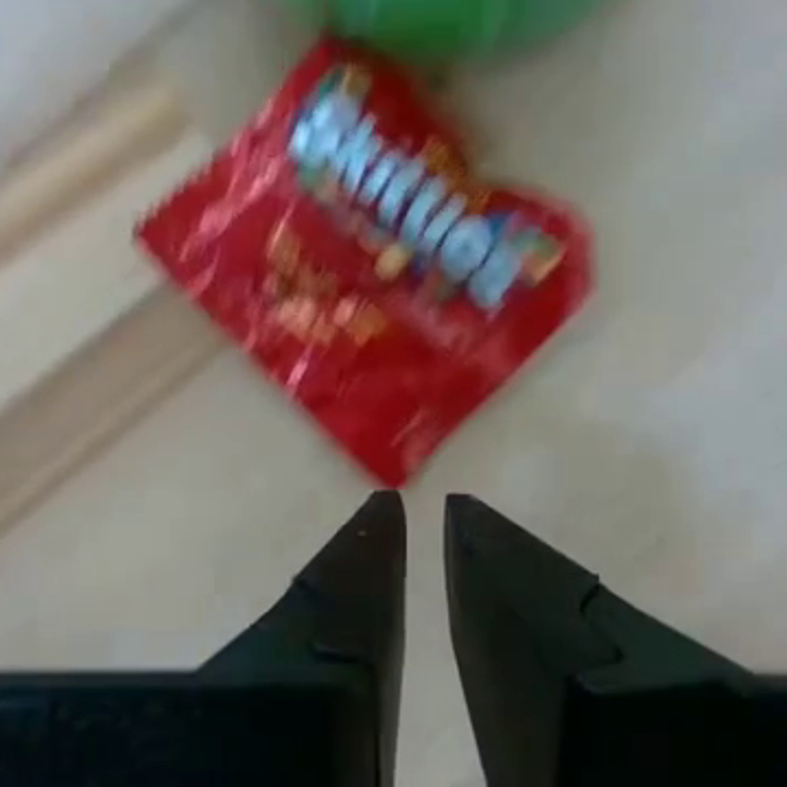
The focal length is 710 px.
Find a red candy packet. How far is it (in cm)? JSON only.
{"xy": [390, 274], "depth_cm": 15.2}
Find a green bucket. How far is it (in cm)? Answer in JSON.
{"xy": [444, 42], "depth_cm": 14.1}
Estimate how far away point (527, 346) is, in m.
0.15
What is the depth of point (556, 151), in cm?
15.8
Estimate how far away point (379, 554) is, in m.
0.08
